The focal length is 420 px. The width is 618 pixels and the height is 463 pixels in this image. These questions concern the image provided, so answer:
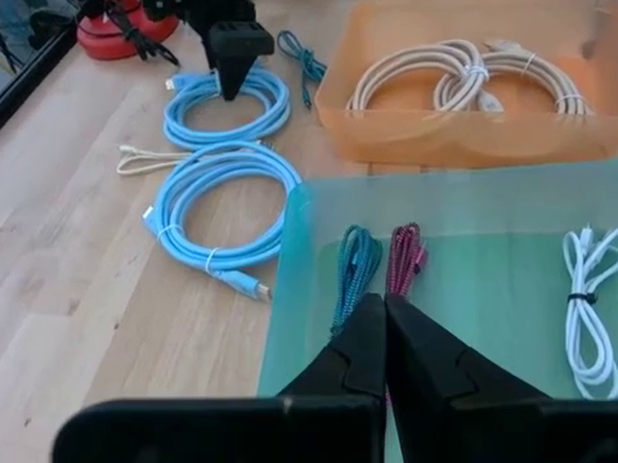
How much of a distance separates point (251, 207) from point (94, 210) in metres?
0.172

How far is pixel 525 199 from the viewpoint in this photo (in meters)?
0.296

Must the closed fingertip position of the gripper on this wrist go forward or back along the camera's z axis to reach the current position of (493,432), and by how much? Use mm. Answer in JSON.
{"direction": "back", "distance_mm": 65}

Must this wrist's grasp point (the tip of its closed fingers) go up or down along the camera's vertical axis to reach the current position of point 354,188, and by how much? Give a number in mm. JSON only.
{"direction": "up", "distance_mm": 54}

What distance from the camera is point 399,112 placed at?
1.105 feet

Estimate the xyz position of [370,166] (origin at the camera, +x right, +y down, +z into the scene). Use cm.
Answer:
(6.0, -6.3, 40.0)

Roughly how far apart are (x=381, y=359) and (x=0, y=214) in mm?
532

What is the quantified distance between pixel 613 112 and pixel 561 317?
19.2cm

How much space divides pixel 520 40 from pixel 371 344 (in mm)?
477

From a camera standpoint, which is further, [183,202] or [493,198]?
[183,202]

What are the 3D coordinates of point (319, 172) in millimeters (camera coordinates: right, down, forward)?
(12, -57, 409)

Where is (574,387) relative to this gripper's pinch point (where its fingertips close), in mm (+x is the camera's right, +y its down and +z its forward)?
(151, 80, 142)

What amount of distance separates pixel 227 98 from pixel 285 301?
0.926ft

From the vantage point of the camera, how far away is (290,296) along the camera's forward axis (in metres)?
0.305

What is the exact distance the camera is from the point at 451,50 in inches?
16.06

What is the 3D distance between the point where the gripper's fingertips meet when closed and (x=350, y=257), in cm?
22.3

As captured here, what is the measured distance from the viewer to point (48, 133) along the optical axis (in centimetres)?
54.9

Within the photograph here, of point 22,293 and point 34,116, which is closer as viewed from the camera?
point 22,293

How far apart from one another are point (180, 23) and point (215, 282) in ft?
1.579

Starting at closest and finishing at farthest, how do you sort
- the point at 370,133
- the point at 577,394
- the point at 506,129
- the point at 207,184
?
the point at 577,394
the point at 506,129
the point at 370,133
the point at 207,184

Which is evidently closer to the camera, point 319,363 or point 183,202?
point 319,363

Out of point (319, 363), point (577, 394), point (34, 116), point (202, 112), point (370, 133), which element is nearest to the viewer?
point (319, 363)

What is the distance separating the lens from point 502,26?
43.2 centimetres

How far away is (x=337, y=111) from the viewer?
0.354 metres

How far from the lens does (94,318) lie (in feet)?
1.199

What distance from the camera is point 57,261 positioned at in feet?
1.358

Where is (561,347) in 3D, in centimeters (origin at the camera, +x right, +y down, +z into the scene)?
(17.0, 7.8, 26.5)
